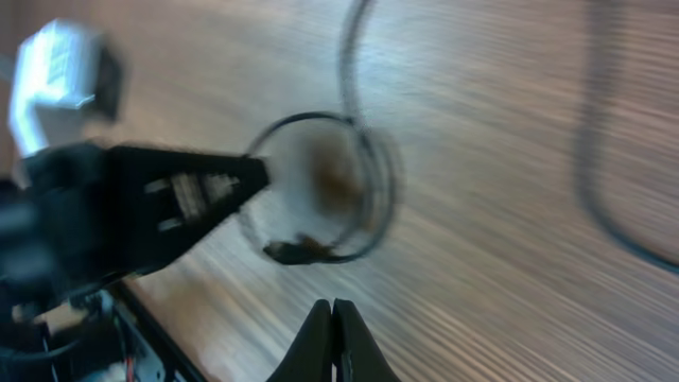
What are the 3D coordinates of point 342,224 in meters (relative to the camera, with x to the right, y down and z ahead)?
(0.004, 0.025, 0.250)

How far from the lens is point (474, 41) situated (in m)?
0.191

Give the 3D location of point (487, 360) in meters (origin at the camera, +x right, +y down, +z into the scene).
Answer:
(0.089, 0.100, 0.200)

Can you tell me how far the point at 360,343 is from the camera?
2.66 inches

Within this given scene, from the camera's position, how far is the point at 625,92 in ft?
0.515

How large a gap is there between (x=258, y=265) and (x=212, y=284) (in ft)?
0.237

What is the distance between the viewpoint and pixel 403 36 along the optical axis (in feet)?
0.699

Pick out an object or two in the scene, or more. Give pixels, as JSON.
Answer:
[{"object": "cable", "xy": [377, 212]}]

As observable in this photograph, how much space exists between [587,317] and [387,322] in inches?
4.48

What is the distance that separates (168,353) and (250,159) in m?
0.295

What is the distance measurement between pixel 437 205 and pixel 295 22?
0.563ft

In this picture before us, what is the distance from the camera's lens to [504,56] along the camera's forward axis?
183mm

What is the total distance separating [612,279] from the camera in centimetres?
16.4

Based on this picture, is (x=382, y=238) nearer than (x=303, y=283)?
Yes

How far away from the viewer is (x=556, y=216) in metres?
0.176

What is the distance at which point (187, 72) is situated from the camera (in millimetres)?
337

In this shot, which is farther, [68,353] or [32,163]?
[68,353]
